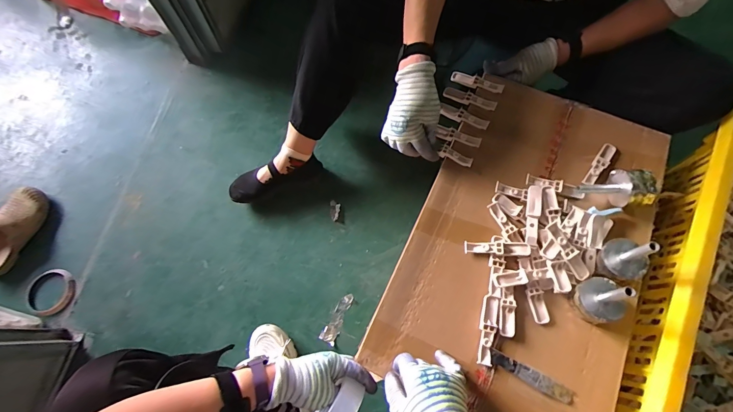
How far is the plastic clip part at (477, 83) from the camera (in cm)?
66.3
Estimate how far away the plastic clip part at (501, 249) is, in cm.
55.2
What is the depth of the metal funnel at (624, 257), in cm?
49.3
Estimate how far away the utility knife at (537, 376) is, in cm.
48.9
